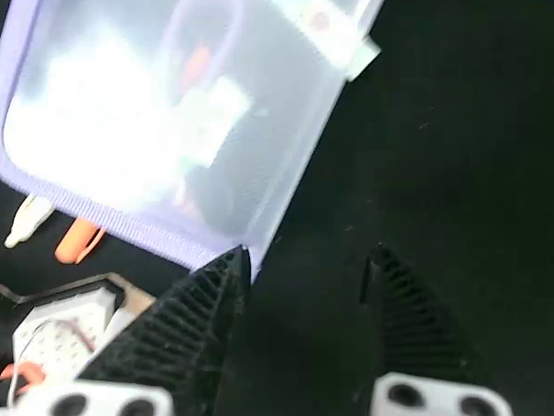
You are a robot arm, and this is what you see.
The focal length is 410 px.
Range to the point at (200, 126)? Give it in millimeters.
207 millimeters.
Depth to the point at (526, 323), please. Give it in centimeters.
26.0 centimeters.
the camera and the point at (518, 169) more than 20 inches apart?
Nope.
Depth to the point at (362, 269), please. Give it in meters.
0.243 meters.
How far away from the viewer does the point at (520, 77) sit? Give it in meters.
0.202 meters.
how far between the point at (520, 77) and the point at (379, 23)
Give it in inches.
2.9 inches.
